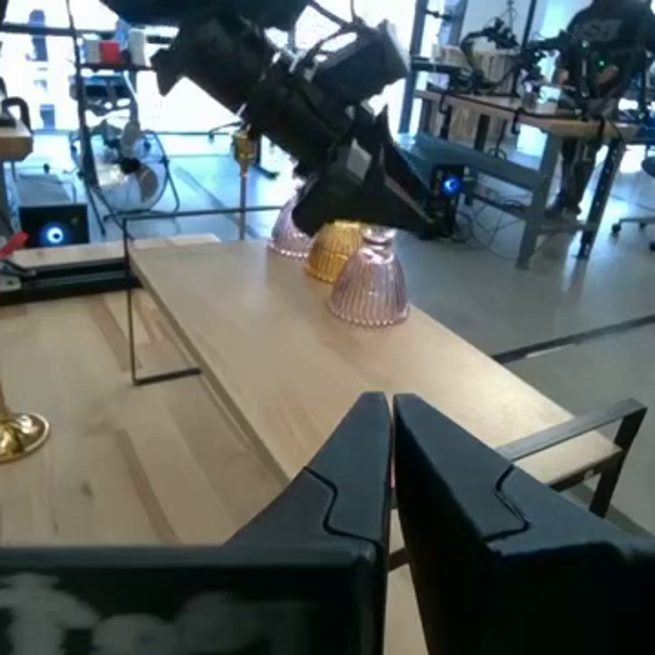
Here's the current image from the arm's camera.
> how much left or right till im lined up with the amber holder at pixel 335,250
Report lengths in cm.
Left: 2.0 cm
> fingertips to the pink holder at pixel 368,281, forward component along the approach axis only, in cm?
36.3 cm
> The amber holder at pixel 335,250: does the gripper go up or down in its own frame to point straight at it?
Down
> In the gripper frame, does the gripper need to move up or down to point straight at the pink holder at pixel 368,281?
Down
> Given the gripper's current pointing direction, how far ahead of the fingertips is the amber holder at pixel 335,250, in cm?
42.3 cm
